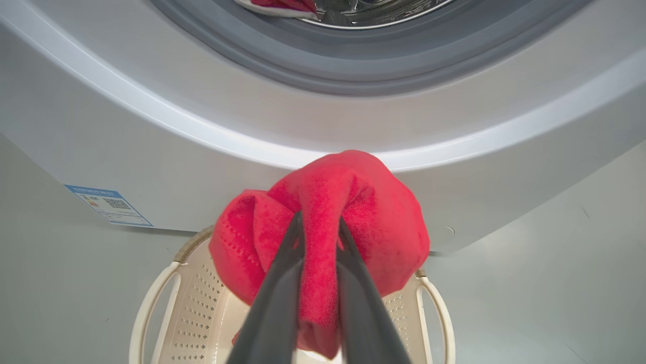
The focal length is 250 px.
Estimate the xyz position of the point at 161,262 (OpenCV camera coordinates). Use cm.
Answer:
(-23.9, 9.9, 35.4)

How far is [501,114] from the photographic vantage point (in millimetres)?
205

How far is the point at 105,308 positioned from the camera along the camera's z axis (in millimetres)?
310

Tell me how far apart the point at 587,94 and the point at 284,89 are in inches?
9.37

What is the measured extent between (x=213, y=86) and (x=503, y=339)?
553 mm

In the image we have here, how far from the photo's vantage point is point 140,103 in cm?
18.0

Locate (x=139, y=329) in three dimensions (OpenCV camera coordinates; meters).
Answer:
(-0.160, 0.116, 0.205)

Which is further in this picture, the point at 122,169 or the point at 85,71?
the point at 122,169

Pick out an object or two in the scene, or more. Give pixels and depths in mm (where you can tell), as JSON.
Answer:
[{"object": "blue label", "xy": [108, 205], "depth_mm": 293}, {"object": "red fabric", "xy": [323, 222]}, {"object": "basket", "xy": [151, 303]}]

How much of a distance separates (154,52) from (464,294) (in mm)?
529

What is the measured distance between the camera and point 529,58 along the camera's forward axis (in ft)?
0.57

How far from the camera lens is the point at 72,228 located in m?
0.35

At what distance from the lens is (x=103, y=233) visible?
35.7 cm

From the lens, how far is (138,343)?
0.20 metres

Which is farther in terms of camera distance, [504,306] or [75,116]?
[504,306]

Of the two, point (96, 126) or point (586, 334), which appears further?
point (586, 334)

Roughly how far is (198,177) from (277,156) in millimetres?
92

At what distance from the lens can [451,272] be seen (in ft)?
1.46
